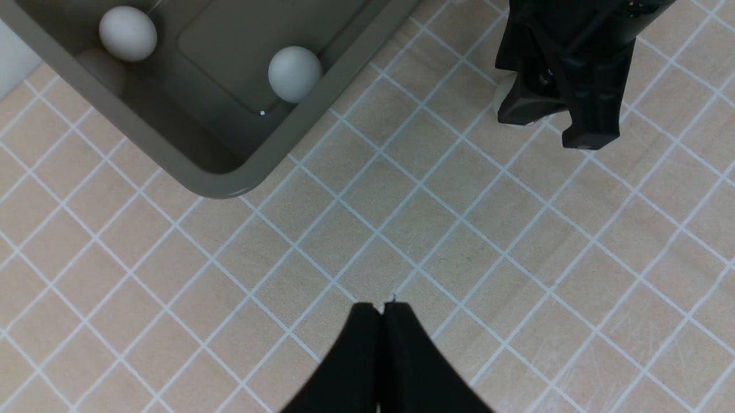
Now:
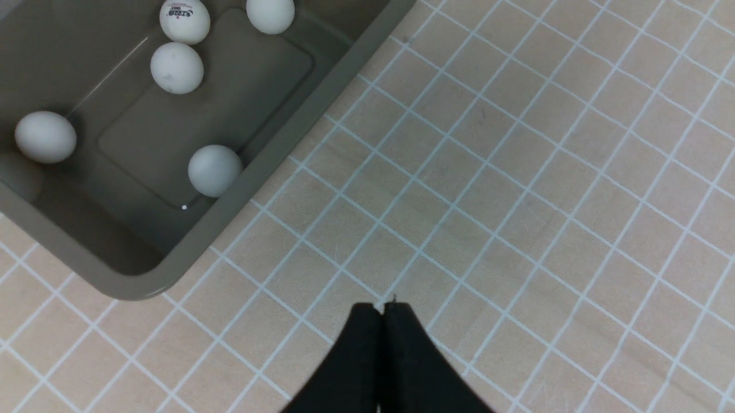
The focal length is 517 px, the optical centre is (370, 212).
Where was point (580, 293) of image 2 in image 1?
[678, 224]
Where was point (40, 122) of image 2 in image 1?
[123, 18]
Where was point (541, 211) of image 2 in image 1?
[644, 133]
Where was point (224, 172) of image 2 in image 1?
[305, 76]
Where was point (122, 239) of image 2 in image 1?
[203, 141]
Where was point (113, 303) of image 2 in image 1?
[195, 203]
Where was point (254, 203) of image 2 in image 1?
[332, 112]
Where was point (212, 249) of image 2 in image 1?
[290, 157]
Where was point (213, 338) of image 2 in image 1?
[290, 245]
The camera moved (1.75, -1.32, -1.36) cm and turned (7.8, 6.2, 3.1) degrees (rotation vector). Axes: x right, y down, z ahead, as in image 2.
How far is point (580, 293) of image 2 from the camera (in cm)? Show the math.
Same point in image 1: (678, 224)
Lens distortion: small
Without the rotation = (678, 224) rotated by (-7.8, -6.2, -3.1) degrees = (611, 278)
Shift in x = 611 - 580 = 31 px
Pixels from centre = 611 - 370 = 241 px
Depth = (focal length · move right - pixels from centre · move ahead) / shift = (517 · 1.75 - 241 · (-1.36)) / 31 = (904.75 - (-327.76)) / 31 = 1232.51 / 31 = 39.8 cm
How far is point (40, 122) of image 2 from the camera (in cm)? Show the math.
Same point in image 1: (123, 18)
Lens distortion: small
Without the rotation = (123, 18) rotated by (-7.8, -6.2, -3.1) degrees = (53, 101)
Shift in y = 101 - 122 = -21 px
Pixels from centre = 101 - 212 = -111 px
Depth = (focal length · move down - pixels from centre · move ahead) / shift = (517 · (-1.32) - (-111) · (-1.36)) / (-21) = (-682.44 - 150.96) / (-21) = -833.4 / (-21) = 39.7 cm
